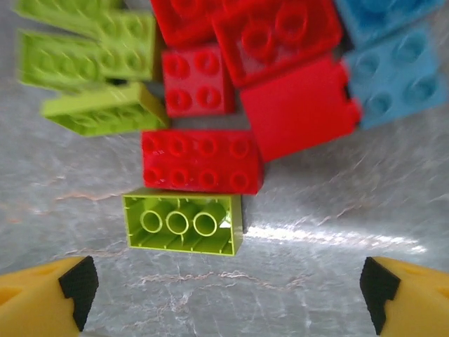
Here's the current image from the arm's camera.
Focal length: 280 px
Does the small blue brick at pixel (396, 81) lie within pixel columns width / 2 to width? Yes.
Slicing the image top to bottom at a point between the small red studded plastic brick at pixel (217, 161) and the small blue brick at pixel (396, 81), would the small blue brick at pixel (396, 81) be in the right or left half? Right.
